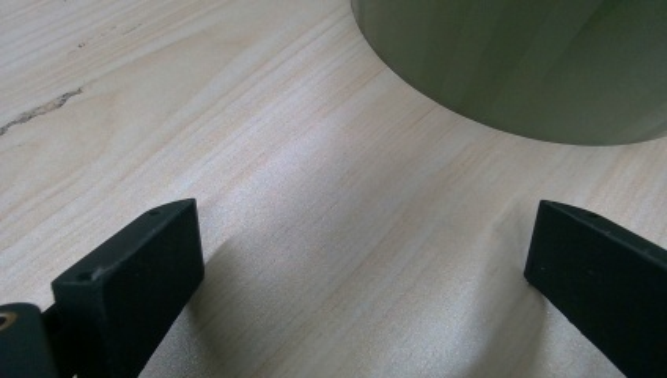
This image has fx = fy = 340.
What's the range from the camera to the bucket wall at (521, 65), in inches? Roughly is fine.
Approximately 4 inches
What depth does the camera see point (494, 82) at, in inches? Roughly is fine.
Approximately 4 inches
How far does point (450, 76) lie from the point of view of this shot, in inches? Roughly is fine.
Approximately 4 inches
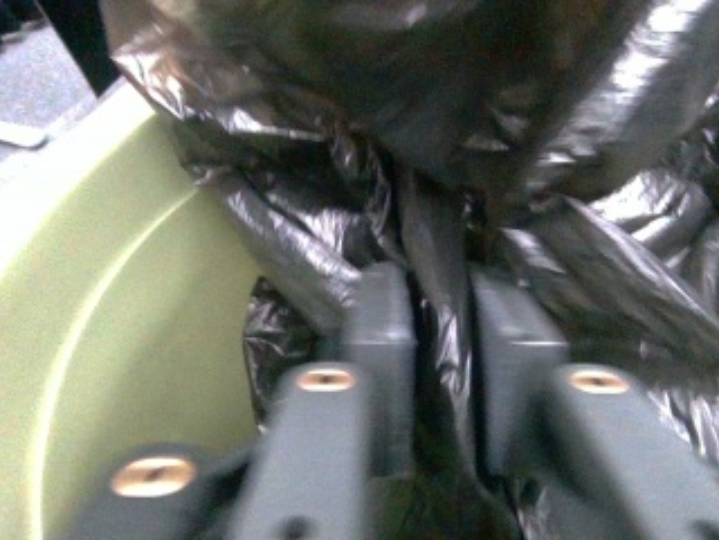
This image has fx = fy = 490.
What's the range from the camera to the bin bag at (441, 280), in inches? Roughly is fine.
Approximately 4 inches
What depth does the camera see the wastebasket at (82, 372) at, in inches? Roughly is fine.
Approximately 5 inches
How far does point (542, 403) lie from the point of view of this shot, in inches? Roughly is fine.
Approximately 3 inches
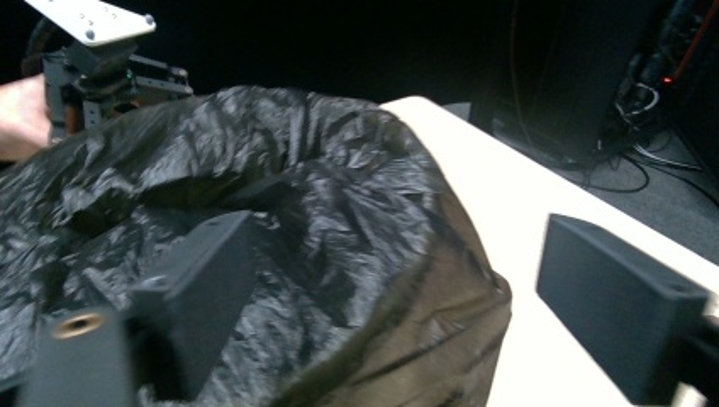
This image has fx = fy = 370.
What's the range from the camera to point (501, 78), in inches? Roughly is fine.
Approximately 59 inches
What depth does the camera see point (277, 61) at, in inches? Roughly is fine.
Approximately 46 inches
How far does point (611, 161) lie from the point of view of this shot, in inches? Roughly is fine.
Approximately 71 inches
